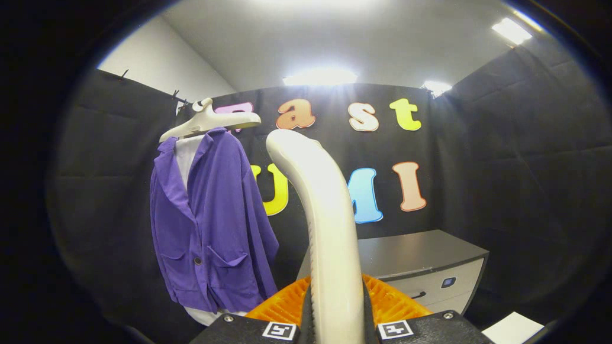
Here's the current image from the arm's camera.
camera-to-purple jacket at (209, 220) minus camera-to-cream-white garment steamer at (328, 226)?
12.5 inches
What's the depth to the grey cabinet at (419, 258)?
14.8 inches
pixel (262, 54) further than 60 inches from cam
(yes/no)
yes
